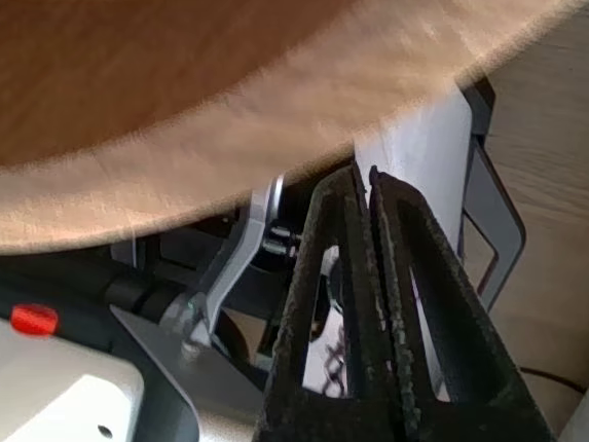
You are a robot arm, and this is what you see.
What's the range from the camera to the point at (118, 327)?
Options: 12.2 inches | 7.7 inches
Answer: 12.2 inches
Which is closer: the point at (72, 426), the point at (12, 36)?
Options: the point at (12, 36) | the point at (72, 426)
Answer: the point at (12, 36)
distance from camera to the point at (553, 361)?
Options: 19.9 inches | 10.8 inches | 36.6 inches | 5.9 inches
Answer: 36.6 inches
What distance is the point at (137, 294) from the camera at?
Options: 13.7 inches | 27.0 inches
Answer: 13.7 inches
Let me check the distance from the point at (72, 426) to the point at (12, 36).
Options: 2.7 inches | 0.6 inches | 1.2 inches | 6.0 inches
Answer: 6.0 inches
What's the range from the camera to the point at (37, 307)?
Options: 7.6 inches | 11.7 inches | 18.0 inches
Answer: 11.7 inches
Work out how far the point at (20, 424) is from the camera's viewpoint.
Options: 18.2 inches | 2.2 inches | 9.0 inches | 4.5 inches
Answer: 9.0 inches
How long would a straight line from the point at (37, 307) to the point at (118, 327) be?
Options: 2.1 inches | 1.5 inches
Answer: 1.5 inches
